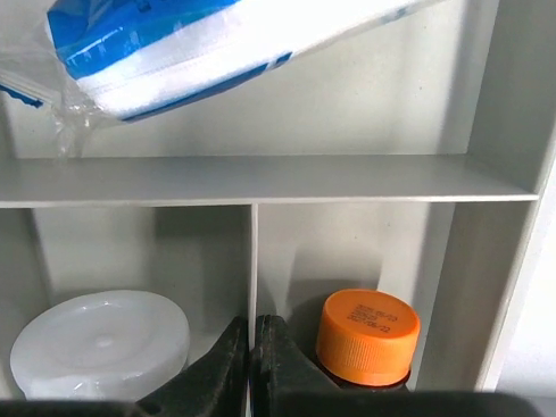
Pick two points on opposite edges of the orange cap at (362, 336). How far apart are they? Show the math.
Physical span ≈ 3.0 cm
Edges: (320, 327), (416, 348)
Span in the image = √((416 − 320)² + (348 − 327)²) = 98 px
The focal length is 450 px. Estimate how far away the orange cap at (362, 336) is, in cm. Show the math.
Depth = focal length × physical span ÷ span in the image = 450 × 3.0 ÷ 98 = 13.8 cm
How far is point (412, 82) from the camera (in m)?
0.133
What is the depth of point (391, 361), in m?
0.133
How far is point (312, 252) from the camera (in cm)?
15.5
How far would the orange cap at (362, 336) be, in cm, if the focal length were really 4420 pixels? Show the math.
Depth = focal length × physical span ÷ span in the image = 4420 × 3.0 ÷ 98 = 135.3 cm
